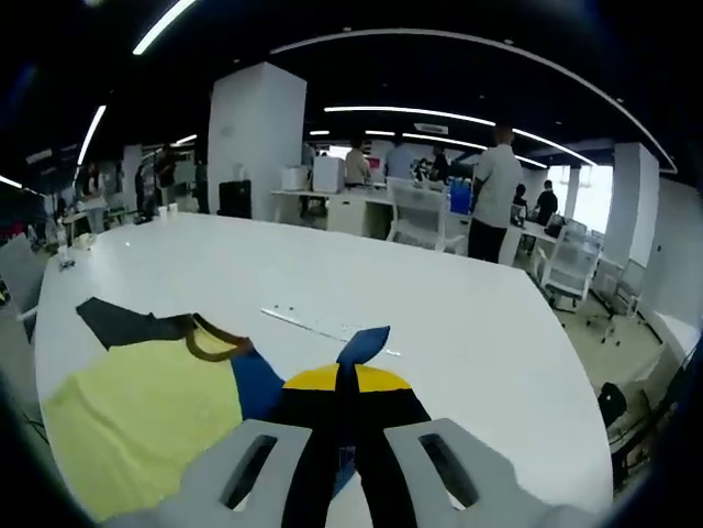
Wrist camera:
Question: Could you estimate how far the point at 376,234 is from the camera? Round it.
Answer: 9 feet

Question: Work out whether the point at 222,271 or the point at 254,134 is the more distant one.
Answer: the point at 254,134

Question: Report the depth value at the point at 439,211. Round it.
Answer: 5 feet

